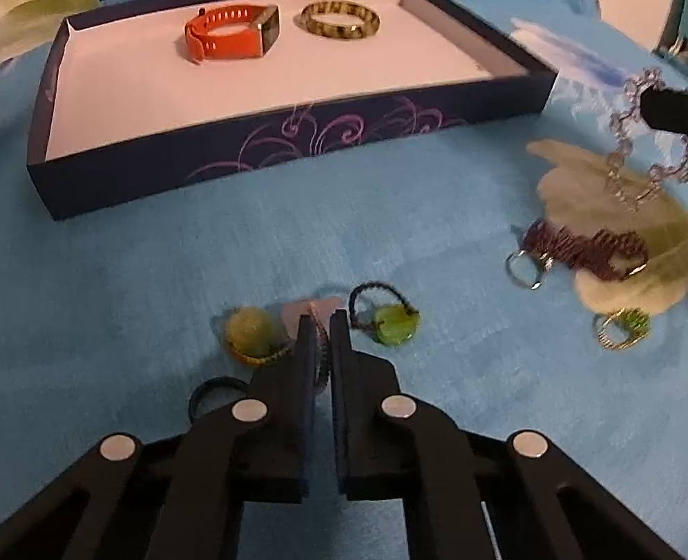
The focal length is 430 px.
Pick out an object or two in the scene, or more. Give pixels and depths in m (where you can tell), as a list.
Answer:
- tray [289,144]: 0.180 m
- green bangle [340,21]
- blue cloth [40,296]: 0.132 m
- orange watch [231,34]
- thin braided cord [325,365]

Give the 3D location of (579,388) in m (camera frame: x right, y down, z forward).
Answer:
(0.089, 0.044, 0.140)

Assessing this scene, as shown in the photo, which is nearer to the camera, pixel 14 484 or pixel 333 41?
pixel 14 484

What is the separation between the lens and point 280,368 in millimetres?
99

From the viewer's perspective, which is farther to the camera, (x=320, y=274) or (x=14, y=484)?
(x=320, y=274)

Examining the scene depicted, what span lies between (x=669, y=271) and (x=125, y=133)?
0.970 feet

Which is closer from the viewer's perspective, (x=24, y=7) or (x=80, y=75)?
(x=80, y=75)

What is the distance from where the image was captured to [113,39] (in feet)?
0.784

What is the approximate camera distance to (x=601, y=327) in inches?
6.14

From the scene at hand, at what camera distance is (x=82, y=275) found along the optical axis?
141mm

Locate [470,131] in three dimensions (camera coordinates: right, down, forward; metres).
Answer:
(0.073, -0.082, 0.223)

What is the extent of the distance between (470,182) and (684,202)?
16.9cm

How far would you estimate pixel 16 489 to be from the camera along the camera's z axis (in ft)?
0.301

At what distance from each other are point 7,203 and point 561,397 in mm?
249

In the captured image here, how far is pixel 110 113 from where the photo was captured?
0.195 m

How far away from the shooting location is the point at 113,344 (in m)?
0.128

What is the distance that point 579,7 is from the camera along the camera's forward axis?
0.483m

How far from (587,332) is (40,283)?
219 millimetres
